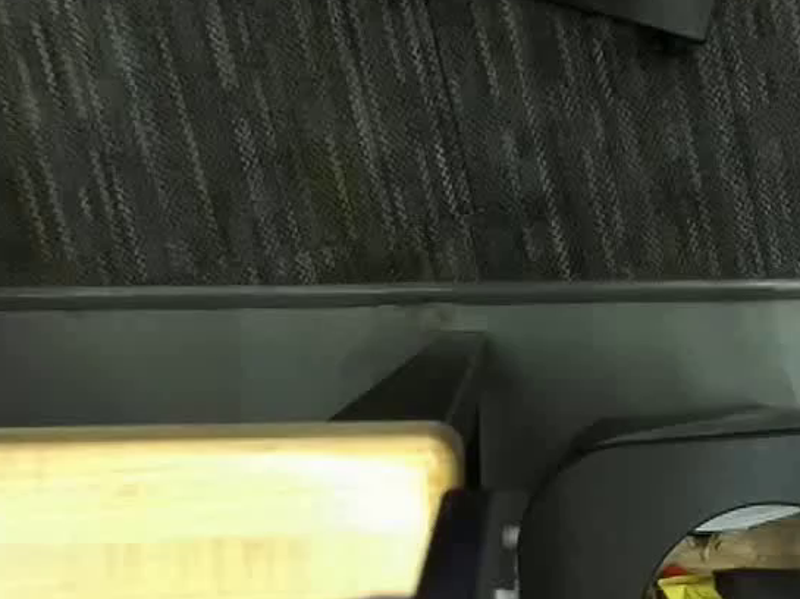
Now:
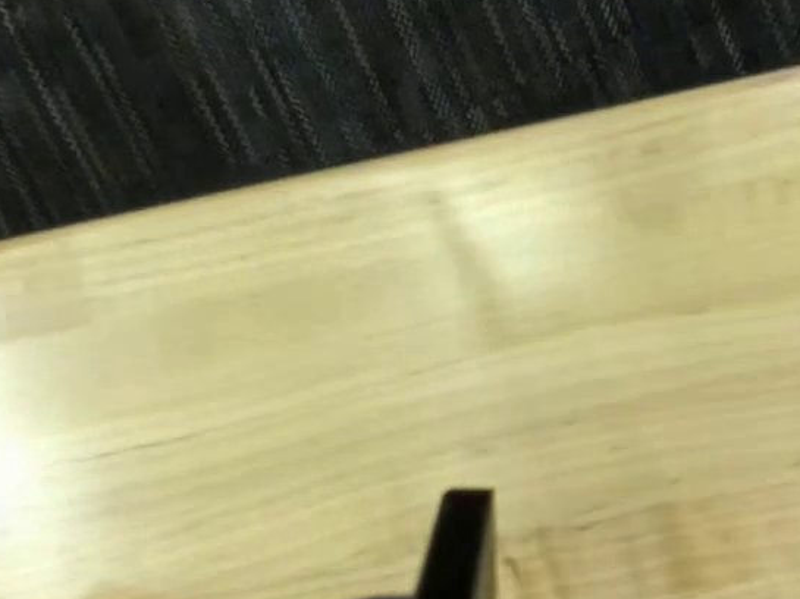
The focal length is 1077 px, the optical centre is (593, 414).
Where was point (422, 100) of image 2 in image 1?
[252, 234]
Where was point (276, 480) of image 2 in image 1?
out of view
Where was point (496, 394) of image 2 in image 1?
out of view
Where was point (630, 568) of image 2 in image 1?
out of view
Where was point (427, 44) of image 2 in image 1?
[269, 184]
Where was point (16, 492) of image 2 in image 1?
out of view
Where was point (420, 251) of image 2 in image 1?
out of view
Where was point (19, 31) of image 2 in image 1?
out of view
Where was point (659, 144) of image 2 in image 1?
[128, 493]
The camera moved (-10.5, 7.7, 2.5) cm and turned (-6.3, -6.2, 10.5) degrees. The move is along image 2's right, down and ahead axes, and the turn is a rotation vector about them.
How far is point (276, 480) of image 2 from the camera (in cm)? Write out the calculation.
In image 1: out of view, so can't triangulate
Depth by eye ≈ 29.8 cm
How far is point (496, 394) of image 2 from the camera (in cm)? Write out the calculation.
In image 1: out of view, so can't triangulate
Depth by eye ≈ 29.1 cm
